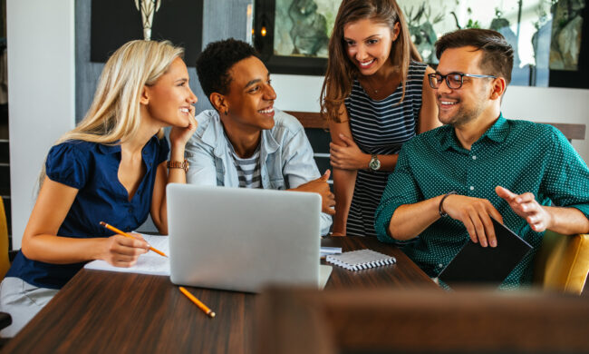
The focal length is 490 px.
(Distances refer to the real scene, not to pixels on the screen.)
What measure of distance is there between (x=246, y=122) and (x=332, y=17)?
1681mm

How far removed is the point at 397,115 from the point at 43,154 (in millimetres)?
2232

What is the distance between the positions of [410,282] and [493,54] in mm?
879

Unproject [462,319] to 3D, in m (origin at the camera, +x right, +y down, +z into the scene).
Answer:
(0.09, 0.08, 0.28)

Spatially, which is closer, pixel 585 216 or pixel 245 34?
pixel 585 216

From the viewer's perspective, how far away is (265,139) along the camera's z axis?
2.05 m

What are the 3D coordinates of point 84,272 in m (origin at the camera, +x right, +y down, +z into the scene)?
(-0.50, 0.23, 1.17)

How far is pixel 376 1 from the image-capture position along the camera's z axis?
188 cm

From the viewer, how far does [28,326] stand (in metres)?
0.85

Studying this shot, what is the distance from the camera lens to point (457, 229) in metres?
1.59

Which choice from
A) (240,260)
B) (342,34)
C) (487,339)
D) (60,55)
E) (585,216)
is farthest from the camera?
(60,55)

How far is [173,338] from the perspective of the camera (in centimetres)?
85

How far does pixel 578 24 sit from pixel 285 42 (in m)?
2.11

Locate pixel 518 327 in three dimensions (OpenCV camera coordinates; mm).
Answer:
(126, 85, 276)

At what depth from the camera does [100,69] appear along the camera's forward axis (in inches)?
119

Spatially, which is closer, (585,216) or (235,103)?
(585,216)

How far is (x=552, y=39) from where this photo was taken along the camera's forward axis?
3.53m

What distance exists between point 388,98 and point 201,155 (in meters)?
0.79

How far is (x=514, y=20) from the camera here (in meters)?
3.53

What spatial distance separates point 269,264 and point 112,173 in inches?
30.5

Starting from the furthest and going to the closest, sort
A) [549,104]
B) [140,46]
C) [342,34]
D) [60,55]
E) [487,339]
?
[549,104] → [60,55] → [342,34] → [140,46] → [487,339]

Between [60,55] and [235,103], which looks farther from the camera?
[60,55]

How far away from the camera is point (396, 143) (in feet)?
6.74
